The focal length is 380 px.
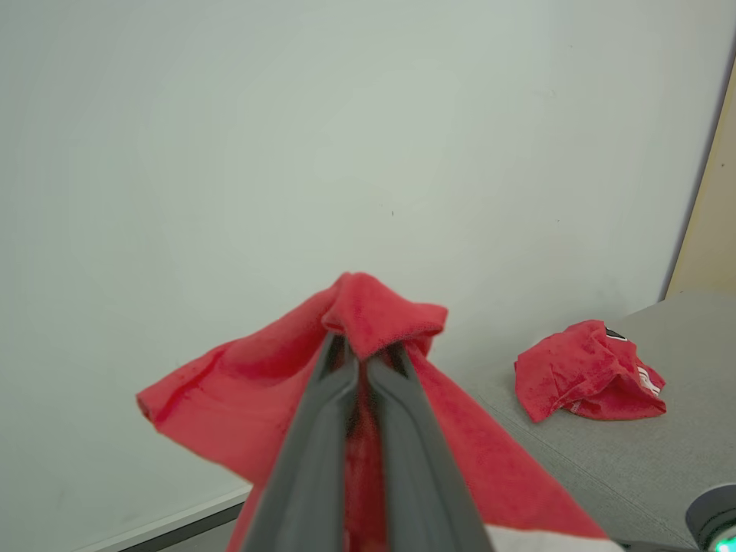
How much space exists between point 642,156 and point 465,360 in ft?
2.756

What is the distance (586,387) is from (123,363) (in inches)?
27.04

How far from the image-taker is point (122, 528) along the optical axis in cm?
60.0

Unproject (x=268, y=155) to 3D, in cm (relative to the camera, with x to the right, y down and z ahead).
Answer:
(-15.4, -18.7, 57.9)

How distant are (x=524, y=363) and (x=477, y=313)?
34.3 cm

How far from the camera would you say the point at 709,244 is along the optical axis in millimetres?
1333

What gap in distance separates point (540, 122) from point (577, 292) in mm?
571

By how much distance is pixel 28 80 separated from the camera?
405 mm

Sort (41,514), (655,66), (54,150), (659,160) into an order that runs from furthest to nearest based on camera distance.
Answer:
(659,160) → (655,66) → (41,514) → (54,150)

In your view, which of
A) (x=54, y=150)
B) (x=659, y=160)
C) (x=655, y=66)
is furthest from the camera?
(x=659, y=160)

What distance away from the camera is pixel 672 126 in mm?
1204

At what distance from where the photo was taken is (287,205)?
0.616m

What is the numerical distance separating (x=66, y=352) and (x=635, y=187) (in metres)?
1.492

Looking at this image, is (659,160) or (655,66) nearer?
(655,66)

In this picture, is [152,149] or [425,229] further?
[425,229]

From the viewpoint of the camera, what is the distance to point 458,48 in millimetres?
706

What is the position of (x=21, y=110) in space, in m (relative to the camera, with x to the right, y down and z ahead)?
(-0.406, -0.196, 0.409)

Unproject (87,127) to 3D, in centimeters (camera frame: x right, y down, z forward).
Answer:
(-35.1, -18.7, 44.9)

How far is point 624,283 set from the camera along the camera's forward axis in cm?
135.2

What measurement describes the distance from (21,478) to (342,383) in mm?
716

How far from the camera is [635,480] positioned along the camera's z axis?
0.457 m

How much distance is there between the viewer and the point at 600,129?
39.42 inches
